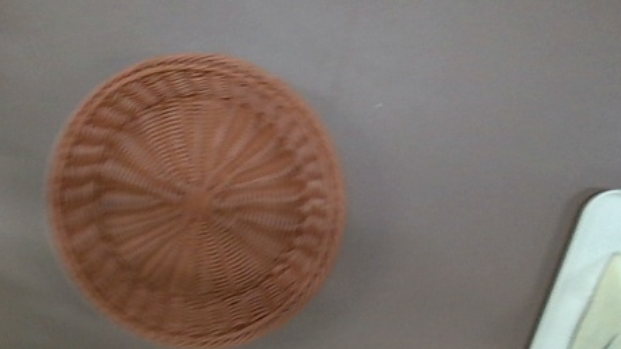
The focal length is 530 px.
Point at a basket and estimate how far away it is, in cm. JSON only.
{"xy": [198, 186], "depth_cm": 55.8}
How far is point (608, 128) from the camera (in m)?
0.551
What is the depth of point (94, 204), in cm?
55.7
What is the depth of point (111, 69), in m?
0.550
